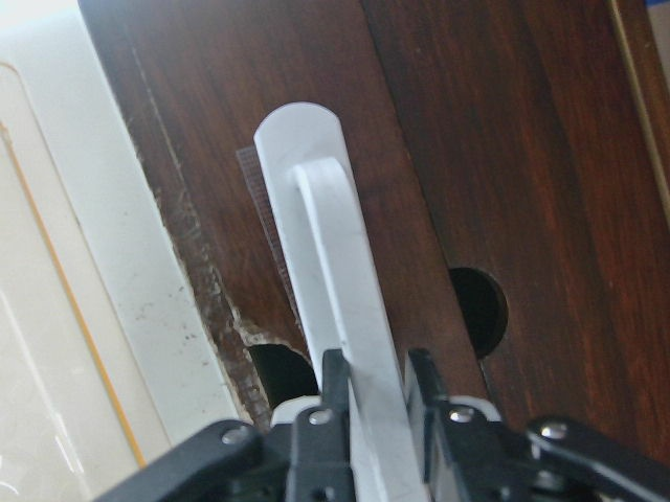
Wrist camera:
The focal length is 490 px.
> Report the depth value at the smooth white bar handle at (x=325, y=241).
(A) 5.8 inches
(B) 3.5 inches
(A)
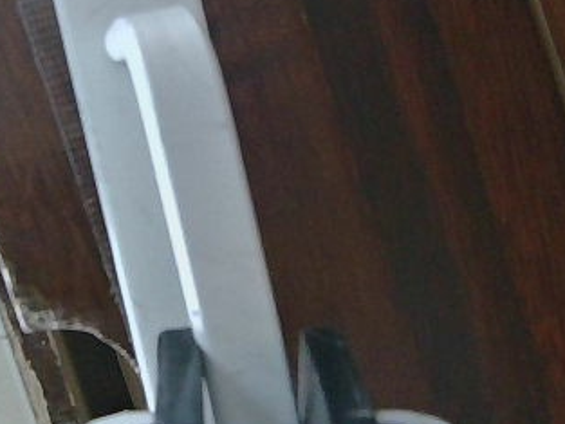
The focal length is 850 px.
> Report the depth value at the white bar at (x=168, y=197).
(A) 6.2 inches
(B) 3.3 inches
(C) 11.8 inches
(A)
